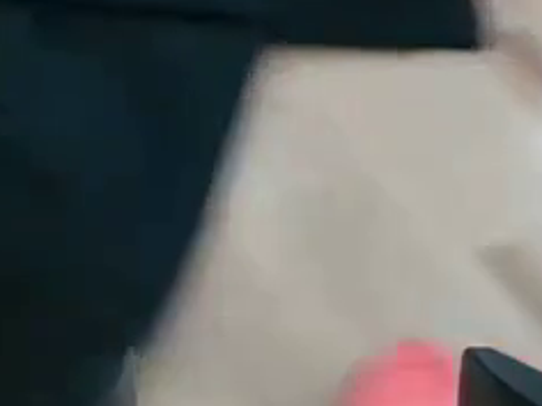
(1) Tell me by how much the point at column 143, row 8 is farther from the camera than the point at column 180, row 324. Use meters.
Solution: 0.045 metres
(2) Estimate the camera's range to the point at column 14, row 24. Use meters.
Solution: 0.208 metres
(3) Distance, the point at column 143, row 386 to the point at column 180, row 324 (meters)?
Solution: 0.018 metres
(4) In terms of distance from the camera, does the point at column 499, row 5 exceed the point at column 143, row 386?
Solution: Yes
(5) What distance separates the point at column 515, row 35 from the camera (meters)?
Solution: 0.240 metres
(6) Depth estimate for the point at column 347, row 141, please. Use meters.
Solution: 0.212 metres
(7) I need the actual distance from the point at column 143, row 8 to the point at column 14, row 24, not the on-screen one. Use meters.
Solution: 0.036 metres
